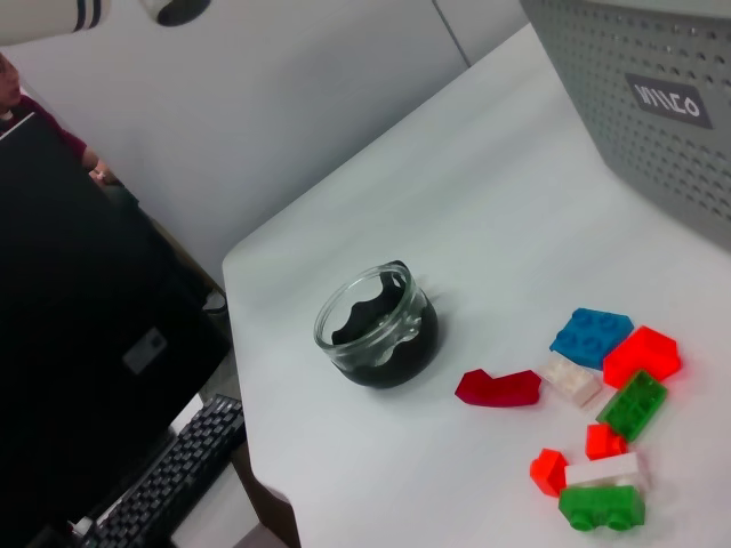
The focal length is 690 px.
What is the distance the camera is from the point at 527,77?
68.5cm

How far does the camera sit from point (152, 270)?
756 millimetres

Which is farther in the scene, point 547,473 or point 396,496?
point 396,496

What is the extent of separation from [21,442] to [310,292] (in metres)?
0.354

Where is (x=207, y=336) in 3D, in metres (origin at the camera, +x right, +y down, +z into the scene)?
(-0.197, 0.070, 0.825)

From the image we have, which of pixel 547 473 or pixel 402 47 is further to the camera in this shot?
pixel 402 47

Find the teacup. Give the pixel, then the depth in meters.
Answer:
(377, 327), 0.460 meters

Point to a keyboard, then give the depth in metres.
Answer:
(161, 481), 0.859 metres

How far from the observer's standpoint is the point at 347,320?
0.468 metres

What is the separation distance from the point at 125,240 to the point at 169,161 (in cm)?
10.6

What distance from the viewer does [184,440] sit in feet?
2.896

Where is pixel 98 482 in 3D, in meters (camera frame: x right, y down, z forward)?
(-0.308, 0.231, 0.786)

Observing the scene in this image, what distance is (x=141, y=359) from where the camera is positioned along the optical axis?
0.771 metres

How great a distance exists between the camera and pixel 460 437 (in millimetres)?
386

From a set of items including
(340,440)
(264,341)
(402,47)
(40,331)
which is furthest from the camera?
(402,47)

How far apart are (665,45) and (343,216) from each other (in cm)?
44.1

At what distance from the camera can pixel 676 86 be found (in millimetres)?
296

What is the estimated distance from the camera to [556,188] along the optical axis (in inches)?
20.01

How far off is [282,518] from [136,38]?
1.716 ft
